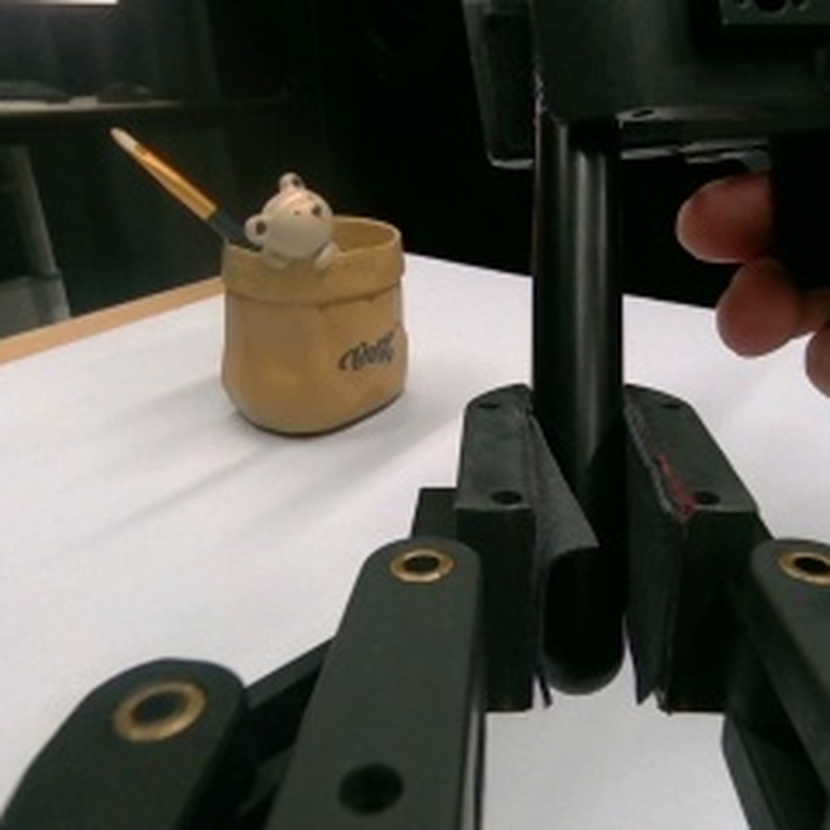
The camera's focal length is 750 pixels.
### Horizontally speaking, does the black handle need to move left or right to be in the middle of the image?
Left.

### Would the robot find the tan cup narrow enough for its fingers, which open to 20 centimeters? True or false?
True.

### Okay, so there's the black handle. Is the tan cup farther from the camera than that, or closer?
Farther.

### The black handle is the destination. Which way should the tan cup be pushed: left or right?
Right.

